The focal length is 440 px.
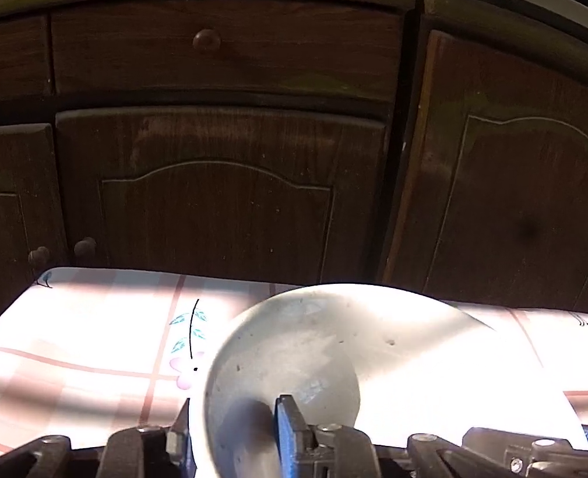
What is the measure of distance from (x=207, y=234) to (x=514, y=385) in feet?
1.301

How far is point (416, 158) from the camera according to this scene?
460 mm

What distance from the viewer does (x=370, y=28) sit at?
396 millimetres

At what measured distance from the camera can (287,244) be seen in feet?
1.674

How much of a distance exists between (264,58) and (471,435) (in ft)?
1.233

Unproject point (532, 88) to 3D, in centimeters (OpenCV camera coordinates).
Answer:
(27.1, -17.8, 41.8)

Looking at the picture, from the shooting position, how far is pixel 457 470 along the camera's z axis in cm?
7.8

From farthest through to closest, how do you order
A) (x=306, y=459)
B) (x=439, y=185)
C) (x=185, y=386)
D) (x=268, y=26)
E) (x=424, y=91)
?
1. (x=439, y=185)
2. (x=424, y=91)
3. (x=268, y=26)
4. (x=185, y=386)
5. (x=306, y=459)

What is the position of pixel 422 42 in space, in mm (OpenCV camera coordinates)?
(136, -207, 407)

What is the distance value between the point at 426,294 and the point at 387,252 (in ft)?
0.265

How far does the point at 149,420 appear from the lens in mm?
198

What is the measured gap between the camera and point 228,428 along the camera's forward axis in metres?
0.129

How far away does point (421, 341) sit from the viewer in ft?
0.600

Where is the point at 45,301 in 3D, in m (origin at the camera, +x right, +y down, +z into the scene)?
(-0.172, 0.039, 0.265)

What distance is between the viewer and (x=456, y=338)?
0.584ft

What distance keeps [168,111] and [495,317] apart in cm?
36.4

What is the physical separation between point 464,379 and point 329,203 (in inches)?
13.20

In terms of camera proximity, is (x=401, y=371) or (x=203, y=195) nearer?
(x=401, y=371)

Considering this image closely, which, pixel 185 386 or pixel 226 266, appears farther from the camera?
pixel 226 266

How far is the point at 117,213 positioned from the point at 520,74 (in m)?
0.486

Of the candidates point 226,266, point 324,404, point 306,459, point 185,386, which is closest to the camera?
point 306,459

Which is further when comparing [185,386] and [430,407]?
[185,386]

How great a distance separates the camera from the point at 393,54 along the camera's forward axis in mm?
411
